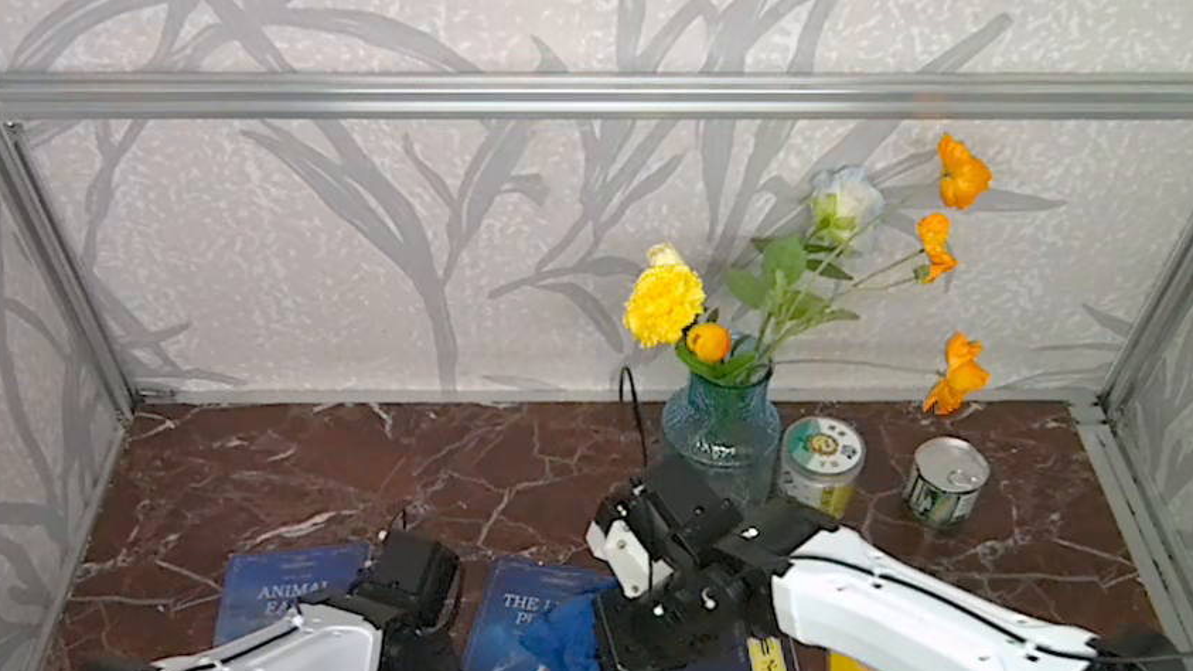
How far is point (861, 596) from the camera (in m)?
0.599
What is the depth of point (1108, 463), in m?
1.213
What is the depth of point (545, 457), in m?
1.180
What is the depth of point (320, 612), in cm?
68.9
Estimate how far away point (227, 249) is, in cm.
111.7
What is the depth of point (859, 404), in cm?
124.8
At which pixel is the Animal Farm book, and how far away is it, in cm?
(256, 588), 105.5 cm
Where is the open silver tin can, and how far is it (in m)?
(947, 479), 1.088 m
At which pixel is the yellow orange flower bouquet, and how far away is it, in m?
(967, 373), 0.918 m
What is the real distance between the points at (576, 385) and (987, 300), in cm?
48.1
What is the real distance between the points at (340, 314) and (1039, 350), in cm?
81.8
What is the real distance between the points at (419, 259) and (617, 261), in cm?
21.5
